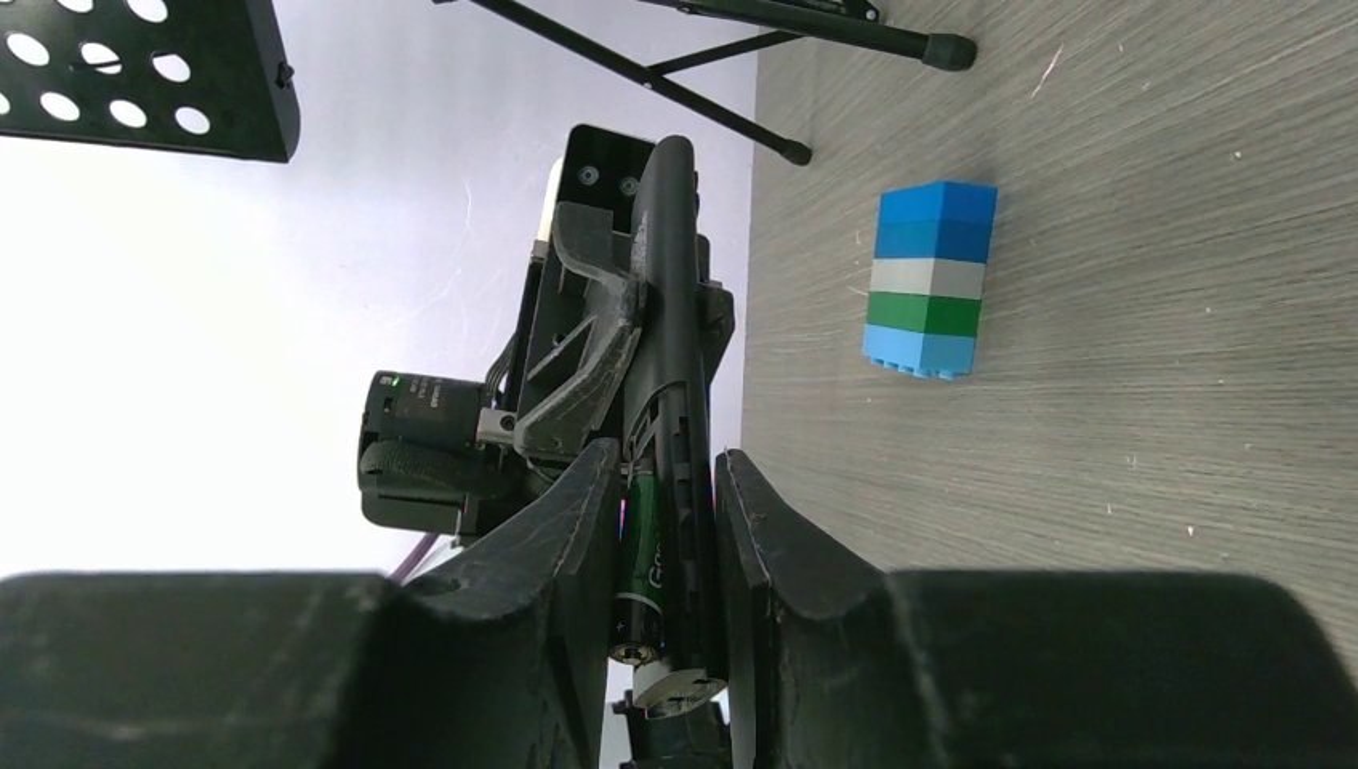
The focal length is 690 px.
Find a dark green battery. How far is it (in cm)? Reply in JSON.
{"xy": [638, 596], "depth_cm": 12.8}
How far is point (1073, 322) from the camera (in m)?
0.300
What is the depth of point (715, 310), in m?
0.170
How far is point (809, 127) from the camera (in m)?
0.598
